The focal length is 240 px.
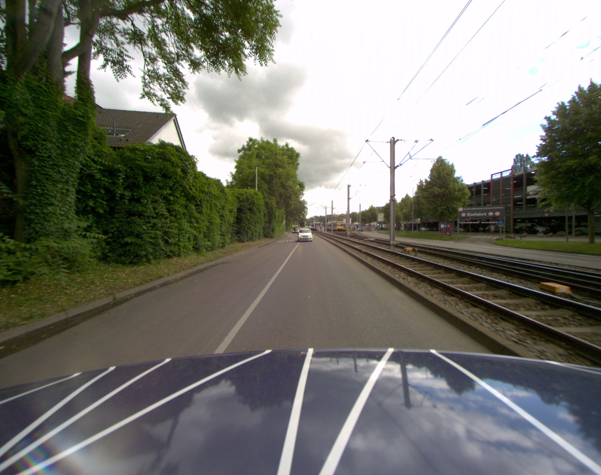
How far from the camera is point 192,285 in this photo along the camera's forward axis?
7445mm

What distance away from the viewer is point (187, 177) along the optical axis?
9446 millimetres

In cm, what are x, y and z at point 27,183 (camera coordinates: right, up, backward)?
(-603, 120, -553)

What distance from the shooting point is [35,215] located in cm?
557

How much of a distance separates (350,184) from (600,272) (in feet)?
84.8

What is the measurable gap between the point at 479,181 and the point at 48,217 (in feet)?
207

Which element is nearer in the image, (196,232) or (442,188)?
(196,232)

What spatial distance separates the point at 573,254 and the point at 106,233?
89.6 feet

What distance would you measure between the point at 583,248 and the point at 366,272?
65.4 feet

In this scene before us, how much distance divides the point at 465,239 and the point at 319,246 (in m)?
24.2

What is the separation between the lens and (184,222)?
32.7 ft

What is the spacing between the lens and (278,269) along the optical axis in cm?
984

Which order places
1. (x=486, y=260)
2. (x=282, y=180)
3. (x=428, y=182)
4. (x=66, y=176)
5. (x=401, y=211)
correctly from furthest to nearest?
(x=401, y=211), (x=428, y=182), (x=282, y=180), (x=486, y=260), (x=66, y=176)

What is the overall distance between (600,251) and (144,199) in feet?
87.5

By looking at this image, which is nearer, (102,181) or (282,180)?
(102,181)

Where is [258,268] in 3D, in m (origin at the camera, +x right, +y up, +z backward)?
(-1.75, -1.28, -10.20)

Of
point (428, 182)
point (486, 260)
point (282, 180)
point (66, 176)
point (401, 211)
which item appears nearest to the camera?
point (66, 176)

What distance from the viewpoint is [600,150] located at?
1604cm

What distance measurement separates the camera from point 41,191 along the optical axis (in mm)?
5617

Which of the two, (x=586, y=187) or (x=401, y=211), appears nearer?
(x=586, y=187)

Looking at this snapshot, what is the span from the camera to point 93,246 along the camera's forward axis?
21.1ft

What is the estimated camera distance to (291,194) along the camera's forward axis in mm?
29147

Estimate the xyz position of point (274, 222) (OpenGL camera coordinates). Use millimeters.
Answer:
(-3548, 2173, -33214)
